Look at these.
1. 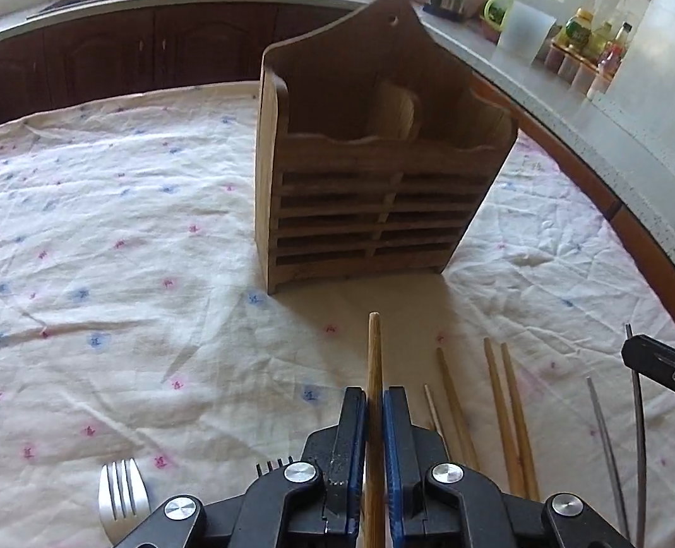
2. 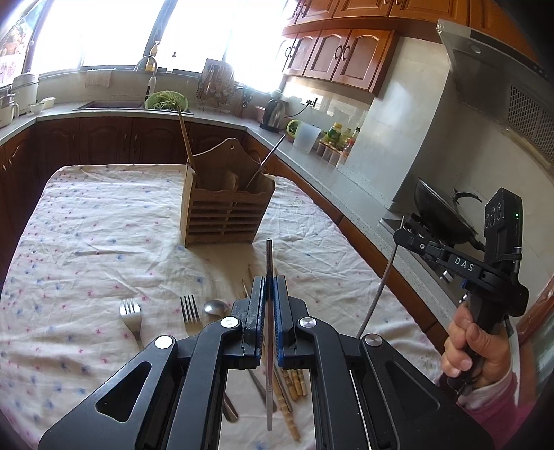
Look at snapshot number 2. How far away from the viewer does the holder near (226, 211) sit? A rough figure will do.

The camera sees the holder near (226, 211) at a depth of 35 centimetres.

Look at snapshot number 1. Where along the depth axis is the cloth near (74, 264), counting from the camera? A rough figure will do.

The camera depth at the cloth near (74, 264) is 24 centimetres.

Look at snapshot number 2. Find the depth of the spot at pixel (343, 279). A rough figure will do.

The distance between the lens and the spot at pixel (343, 279) is 43 centimetres.

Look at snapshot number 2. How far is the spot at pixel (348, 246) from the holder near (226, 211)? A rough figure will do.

The straight-line distance between the spot at pixel (348, 246) and the holder near (226, 211) is 35 centimetres.

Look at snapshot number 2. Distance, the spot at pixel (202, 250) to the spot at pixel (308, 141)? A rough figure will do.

The vector from the spot at pixel (202, 250) to the spot at pixel (308, 141) has a length of 96 centimetres.

